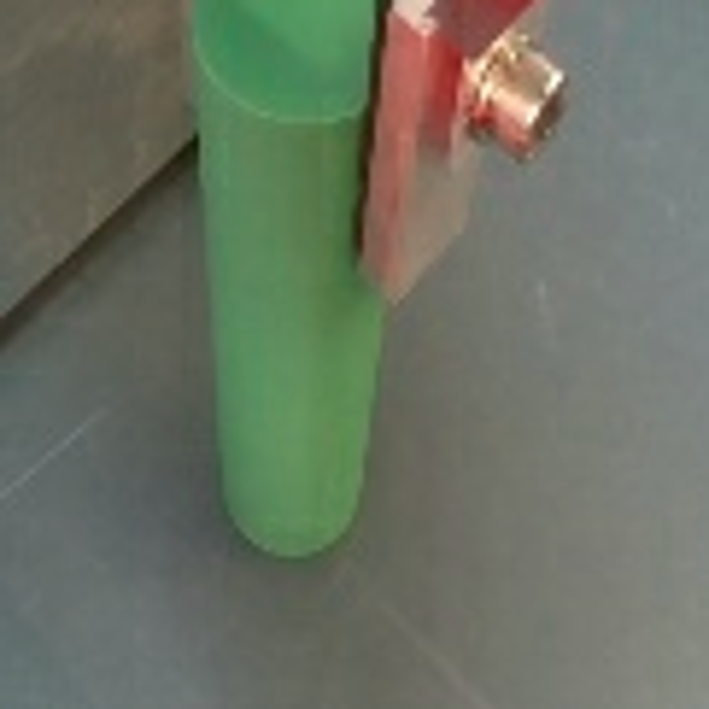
[request] Need the closer of the surface at 32,706 and the surface at 542,430 to the camera.
[reply] the surface at 32,706
[request] Tell me the distance between the camera and the surface at 360,38. Report lengths in m.
[reply] 0.128 m
[request] Checking: how far is the surface at 588,618 from my camera right now? Report lengths in m.
[reply] 0.203 m
[request] What is the depth separation between the surface at 202,49 and the surface at 43,108, the farther of the two? Report lengths in m.
[reply] 0.093 m
[request] Can you tell how far the surface at 676,120 is from the camera? Report lengths in m.
[reply] 0.271 m
[request] Can you measure the surface at 360,38 to the surface at 32,706? Report lengths in m.
[reply] 0.124 m
